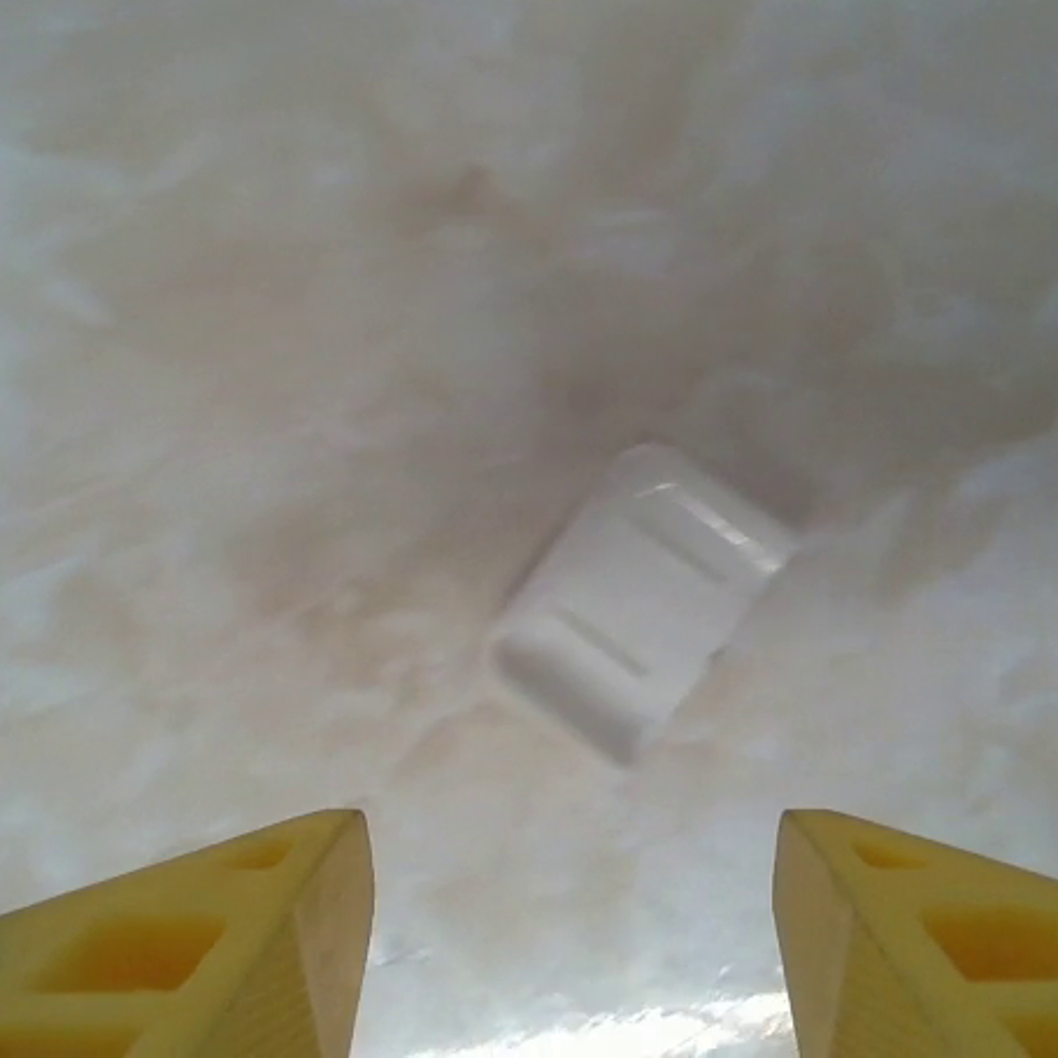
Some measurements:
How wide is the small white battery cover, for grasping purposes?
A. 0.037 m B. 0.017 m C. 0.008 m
A.
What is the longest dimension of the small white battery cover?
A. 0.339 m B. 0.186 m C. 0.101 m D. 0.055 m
D.
